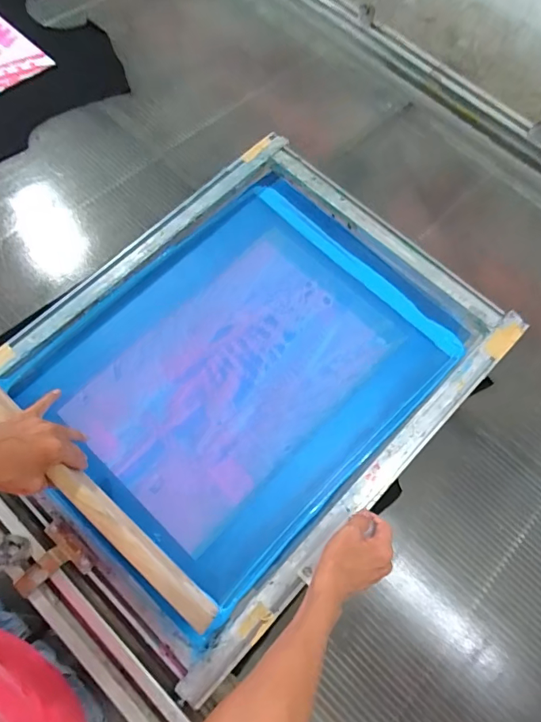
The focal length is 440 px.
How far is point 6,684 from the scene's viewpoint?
1.194ft

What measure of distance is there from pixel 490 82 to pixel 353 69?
80.0 cm

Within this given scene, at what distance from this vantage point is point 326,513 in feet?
1.995

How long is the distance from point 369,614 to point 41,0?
1.308 metres

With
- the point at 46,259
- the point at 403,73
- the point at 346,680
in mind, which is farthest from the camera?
the point at 46,259

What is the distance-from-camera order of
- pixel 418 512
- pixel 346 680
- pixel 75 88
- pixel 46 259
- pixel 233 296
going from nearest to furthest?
pixel 346 680, pixel 418 512, pixel 233 296, pixel 75 88, pixel 46 259

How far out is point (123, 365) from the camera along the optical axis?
2.277ft

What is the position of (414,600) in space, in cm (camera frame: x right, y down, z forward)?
(20.8, 34.9, 60.9)

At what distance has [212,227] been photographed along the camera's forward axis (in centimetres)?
81.0

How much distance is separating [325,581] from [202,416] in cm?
30.7

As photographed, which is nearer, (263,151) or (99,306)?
(99,306)

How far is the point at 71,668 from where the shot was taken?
546 mm

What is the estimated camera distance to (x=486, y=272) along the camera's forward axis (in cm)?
84.6

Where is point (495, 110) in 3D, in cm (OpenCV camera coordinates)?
(48.7, -53.8, 101.6)

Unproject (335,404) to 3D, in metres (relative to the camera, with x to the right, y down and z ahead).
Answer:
(0.103, 0.071, 0.694)

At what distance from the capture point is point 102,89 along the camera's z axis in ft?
3.045

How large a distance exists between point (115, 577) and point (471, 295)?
2.253 feet

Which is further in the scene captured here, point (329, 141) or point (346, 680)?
point (329, 141)

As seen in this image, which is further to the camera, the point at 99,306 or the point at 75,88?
the point at 75,88

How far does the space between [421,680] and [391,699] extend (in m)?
0.049

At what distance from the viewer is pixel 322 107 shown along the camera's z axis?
41.40 inches

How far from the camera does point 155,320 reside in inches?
28.71

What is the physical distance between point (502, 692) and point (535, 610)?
0.125 meters
